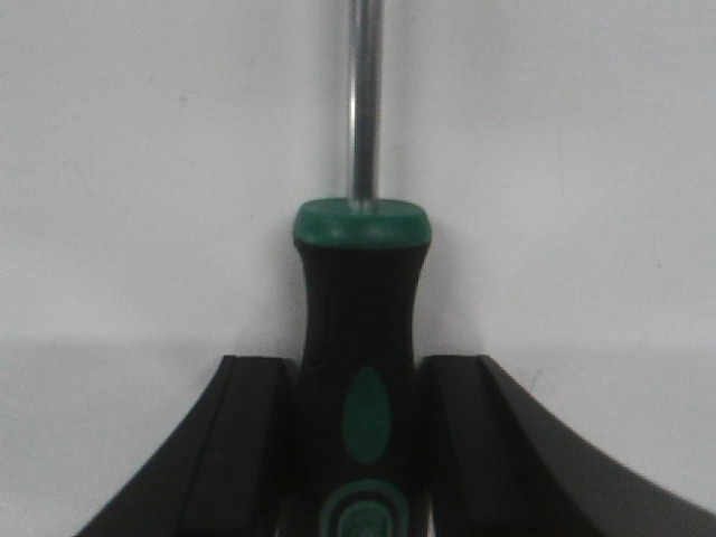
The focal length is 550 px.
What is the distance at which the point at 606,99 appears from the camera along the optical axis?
109 millimetres

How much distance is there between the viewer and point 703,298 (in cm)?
12.0

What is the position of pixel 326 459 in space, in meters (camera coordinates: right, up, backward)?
(-0.005, -0.037, -0.099)

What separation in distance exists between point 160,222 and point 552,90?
8.3 centimetres

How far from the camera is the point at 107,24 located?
0.349 feet

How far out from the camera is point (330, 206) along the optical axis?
10.3cm

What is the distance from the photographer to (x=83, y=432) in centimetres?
12.5

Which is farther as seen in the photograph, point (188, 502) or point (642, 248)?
point (642, 248)

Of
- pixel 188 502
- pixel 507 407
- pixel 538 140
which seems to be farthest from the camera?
pixel 538 140

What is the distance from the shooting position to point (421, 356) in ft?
0.41

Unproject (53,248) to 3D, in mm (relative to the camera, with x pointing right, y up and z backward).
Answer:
(-64, 1, -118)

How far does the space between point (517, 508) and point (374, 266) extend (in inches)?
1.67

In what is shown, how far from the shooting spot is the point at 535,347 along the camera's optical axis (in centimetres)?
12.4

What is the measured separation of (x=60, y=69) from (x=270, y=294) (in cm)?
6.0

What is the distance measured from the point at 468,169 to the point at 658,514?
0.07 m

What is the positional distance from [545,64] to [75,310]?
0.355 ft

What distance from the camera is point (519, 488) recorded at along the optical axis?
0.08 meters

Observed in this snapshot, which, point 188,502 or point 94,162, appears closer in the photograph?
point 188,502

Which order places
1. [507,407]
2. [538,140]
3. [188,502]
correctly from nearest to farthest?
[188,502] → [507,407] → [538,140]

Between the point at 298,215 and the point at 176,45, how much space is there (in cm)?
4.1

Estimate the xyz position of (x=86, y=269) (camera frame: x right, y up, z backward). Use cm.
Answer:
(-5.7, -0.4, -11.8)

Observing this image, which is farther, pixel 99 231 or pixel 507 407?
pixel 99 231

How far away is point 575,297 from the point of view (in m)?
0.12
